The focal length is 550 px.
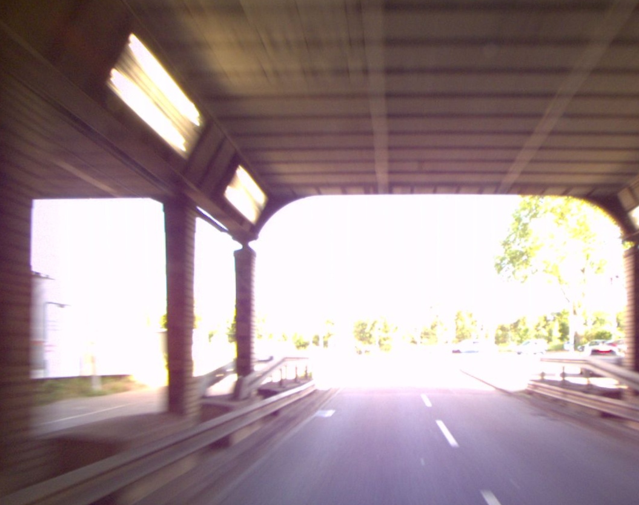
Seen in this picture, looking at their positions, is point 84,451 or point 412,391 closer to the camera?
point 84,451

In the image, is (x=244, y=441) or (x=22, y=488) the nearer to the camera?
(x=22, y=488)

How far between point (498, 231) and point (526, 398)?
61.9m

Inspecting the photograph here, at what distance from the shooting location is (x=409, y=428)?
34.8ft

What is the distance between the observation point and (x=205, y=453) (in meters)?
6.84

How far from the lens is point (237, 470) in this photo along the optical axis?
7.17 meters

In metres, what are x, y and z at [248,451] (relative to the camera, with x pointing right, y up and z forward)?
(-1.06, -3.10, 8.38)

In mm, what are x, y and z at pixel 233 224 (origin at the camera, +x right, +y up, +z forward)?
(-1406, 435, 10285)

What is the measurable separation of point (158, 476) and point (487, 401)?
1359 centimetres

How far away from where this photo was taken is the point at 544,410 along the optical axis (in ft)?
45.9

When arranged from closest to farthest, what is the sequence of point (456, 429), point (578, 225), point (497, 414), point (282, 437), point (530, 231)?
point (282, 437) → point (456, 429) → point (497, 414) → point (578, 225) → point (530, 231)

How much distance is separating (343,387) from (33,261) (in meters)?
17.3

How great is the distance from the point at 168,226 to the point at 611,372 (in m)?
10.3

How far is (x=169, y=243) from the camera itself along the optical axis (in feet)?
26.1

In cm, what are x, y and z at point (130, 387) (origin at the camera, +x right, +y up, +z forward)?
(-593, -440, 1821)

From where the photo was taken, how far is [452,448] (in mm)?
8913

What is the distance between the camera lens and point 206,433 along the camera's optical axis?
7054 mm

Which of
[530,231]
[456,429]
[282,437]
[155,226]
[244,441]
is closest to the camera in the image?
[155,226]

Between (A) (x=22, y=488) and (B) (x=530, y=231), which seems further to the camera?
(B) (x=530, y=231)

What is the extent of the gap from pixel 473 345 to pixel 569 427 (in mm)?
59932

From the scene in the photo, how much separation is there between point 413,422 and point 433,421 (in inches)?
22.9

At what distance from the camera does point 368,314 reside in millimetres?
78701

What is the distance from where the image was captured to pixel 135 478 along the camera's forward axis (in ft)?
17.0
